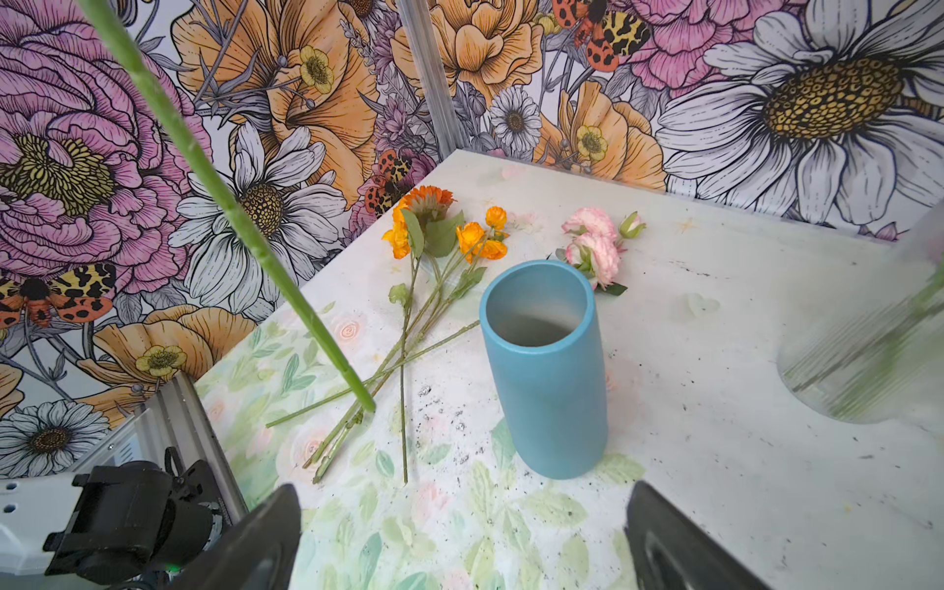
1. Under the convention that brightness falls off with distance from the lens in a depth image, which object shows up more brightly, the pink flower at [591, 220] or the blue vase?
The blue vase.
2. Is it correct to say that the pink flower at [591, 220] sits farther from the camera than the blue vase?
Yes.
3. Scanning the gripper right-to-left across the camera view, does it line up with the blue vase before or after crossing where it is now?
Before.
